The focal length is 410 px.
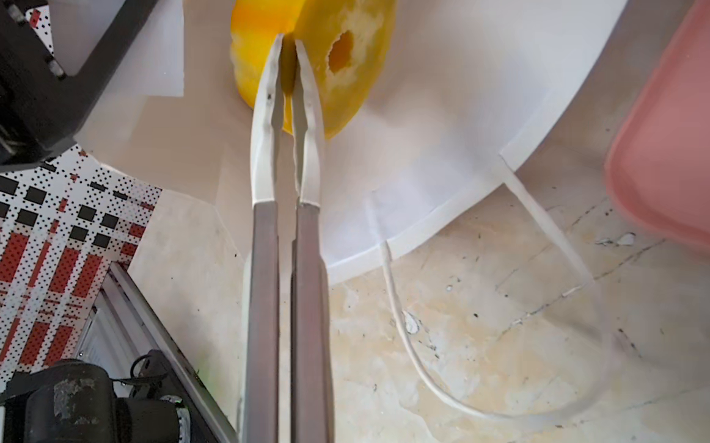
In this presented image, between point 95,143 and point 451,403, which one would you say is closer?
point 95,143

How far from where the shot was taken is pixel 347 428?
10.91 inches

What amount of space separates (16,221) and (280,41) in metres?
0.538

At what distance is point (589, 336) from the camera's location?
0.224 meters

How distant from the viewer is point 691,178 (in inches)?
8.73

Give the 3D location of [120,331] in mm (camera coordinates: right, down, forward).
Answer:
(-312, 138, 493)

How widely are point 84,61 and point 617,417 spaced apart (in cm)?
28.1

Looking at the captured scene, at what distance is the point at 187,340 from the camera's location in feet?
1.342

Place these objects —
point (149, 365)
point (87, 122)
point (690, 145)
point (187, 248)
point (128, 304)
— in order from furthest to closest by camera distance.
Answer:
point (128, 304)
point (187, 248)
point (149, 365)
point (690, 145)
point (87, 122)

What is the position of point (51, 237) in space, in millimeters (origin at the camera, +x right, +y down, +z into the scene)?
(-423, 20, 504)

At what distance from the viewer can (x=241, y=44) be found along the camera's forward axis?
153 mm

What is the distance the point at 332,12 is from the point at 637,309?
18.7cm

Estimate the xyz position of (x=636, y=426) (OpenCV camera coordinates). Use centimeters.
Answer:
(12.1, 8.6, 20.3)

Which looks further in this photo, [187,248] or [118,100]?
[187,248]

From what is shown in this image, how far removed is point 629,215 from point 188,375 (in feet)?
1.204

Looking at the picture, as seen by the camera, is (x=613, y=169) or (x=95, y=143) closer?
(x=95, y=143)

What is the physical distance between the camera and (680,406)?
0.199m

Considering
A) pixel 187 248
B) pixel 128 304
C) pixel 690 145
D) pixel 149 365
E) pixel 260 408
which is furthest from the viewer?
pixel 128 304

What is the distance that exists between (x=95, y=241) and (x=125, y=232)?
1.76 inches

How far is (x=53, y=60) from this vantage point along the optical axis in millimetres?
150

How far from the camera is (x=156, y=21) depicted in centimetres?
18.0

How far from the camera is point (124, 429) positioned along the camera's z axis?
0.969 ft

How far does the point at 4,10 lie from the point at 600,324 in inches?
11.36
